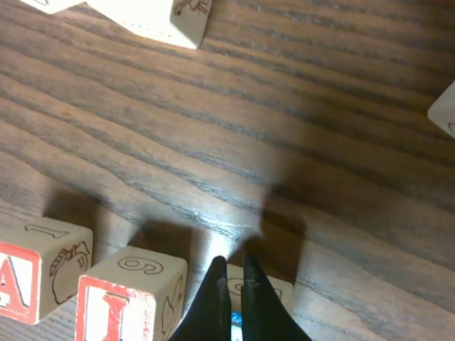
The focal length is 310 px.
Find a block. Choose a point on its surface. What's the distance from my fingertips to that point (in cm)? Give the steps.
Where the fingertips would meet: pixel (225, 282), depth ≈ 9.5 cm
Block: pixel (34, 256), depth ≈ 11.0 cm
Ahead = object depth - fingertip depth = 11.0 - 9.5 = 1.5 cm
Right of the fingertips ≈ -6.9 cm
Down from the fingertips ≈ -0.3 cm
Straight-line distance = sqrt(ahead^2 + right^2 + down^2) = sqrt(1.5^2 + (-6.9)^2 + (-0.3)^2) = 7.1 cm
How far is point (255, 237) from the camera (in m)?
0.121
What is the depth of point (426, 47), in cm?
10.1
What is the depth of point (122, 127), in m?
0.130
